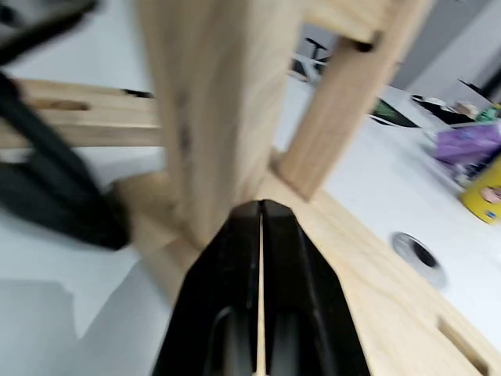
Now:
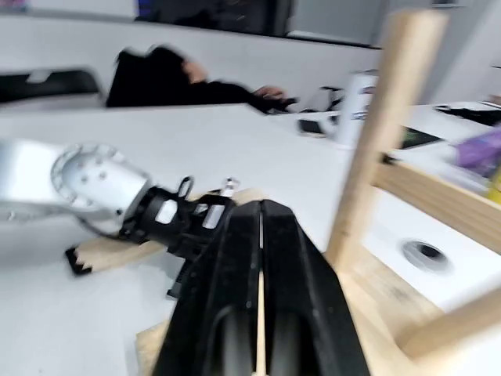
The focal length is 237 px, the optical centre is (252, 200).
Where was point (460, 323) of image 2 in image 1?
out of view
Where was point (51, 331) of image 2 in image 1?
out of view
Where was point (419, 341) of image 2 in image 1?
out of view
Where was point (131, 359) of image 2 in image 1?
out of view
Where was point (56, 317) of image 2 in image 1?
out of view
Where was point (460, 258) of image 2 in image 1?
[452, 268]
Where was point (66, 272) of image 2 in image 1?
out of view
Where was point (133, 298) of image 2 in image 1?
out of view
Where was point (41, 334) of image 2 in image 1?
out of view
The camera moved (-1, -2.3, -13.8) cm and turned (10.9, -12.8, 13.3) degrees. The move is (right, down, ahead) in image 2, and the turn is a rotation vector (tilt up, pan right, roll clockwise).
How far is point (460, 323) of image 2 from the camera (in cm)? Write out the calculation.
Match in image 1: out of view, so can't triangulate
Depth ~ 14.9 cm
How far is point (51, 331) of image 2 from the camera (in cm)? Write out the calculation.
Match in image 1: out of view, so can't triangulate
Depth ~ 19.7 cm
